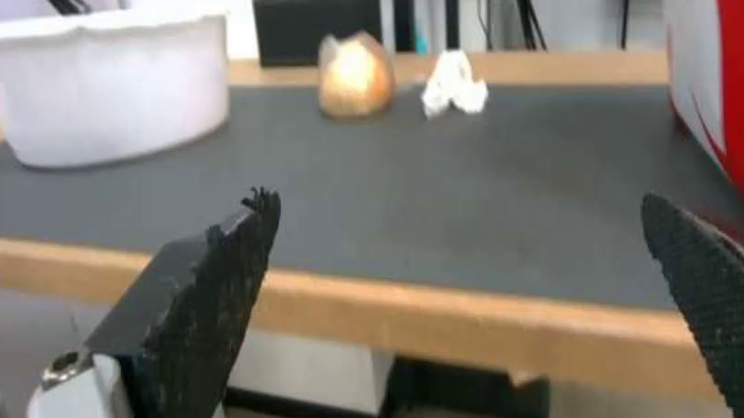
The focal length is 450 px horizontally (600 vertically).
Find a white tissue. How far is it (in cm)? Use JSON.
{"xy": [449, 86], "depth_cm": 48.8}
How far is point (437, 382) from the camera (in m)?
1.27
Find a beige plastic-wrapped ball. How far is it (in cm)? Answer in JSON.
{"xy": [357, 82], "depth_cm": 47.4}
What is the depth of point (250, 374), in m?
1.30
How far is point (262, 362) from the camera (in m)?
1.29
